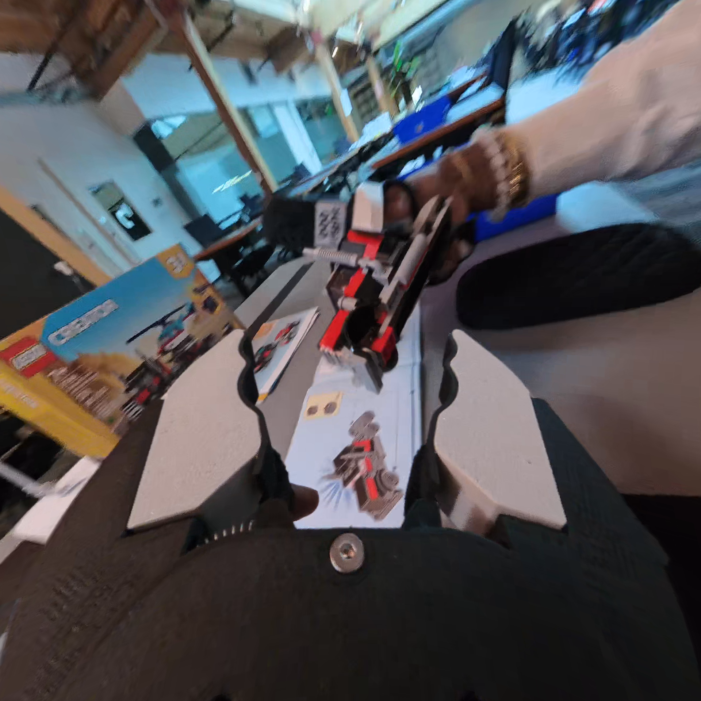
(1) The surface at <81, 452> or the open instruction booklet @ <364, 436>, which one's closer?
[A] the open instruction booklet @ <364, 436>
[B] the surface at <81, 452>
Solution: [A]
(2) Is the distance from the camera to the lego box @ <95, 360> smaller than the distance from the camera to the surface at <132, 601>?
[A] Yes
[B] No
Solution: [B]
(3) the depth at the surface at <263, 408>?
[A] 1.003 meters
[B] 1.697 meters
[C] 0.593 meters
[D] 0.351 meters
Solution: [D]
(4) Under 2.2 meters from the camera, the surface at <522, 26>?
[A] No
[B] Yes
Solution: [A]
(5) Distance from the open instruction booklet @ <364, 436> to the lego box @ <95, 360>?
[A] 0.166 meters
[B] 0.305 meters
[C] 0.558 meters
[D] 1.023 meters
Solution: [B]
